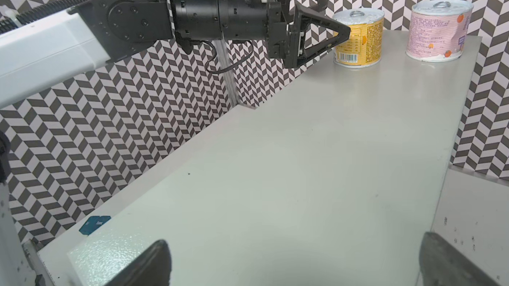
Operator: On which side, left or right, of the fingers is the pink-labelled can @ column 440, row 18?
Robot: I'm going with right.
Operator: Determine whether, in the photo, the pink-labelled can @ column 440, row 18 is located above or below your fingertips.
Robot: In the photo, the pink-labelled can @ column 440, row 18 is above the fingertips.
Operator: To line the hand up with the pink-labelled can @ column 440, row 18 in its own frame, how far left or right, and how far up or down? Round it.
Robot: It's 20 cm to the right and 5 cm up.
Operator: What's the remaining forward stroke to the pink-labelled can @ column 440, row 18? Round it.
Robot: 26 cm or so.
